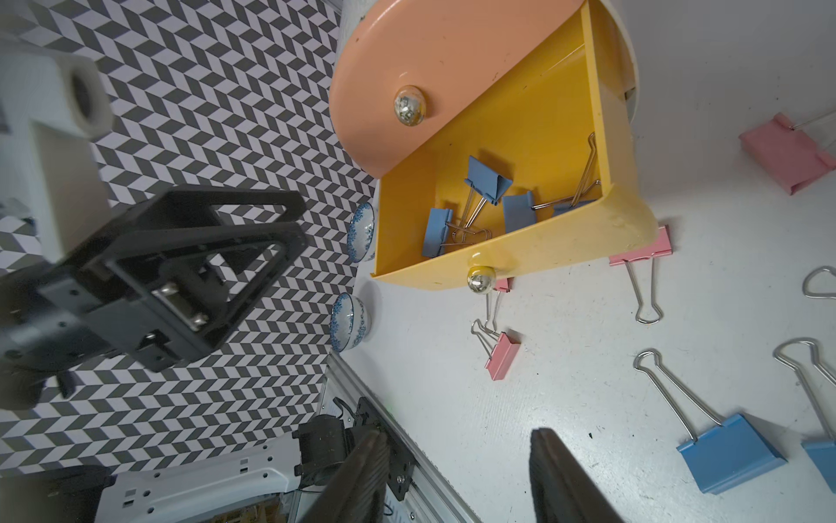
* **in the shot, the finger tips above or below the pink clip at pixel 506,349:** below
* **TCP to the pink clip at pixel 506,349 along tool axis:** 200 millimeters
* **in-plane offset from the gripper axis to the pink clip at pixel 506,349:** right by 76 millimeters, down by 135 millimeters
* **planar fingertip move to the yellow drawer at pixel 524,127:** right by 70 millimeters, up by 79 millimeters
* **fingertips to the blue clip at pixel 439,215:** 241 millimeters
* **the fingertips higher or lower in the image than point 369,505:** higher
